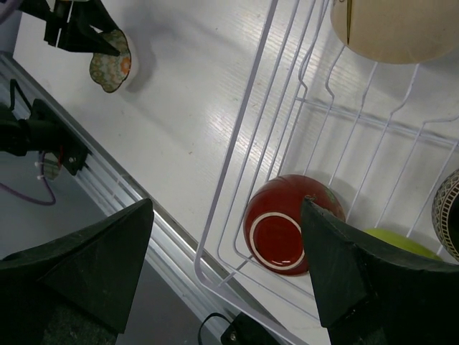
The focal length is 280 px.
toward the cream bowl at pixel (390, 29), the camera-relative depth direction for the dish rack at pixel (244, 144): closer
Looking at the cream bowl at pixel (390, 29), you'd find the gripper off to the left in this shot.
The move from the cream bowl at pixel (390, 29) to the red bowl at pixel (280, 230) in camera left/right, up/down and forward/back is 0.071 m left, 0.164 m down and 0.071 m forward.
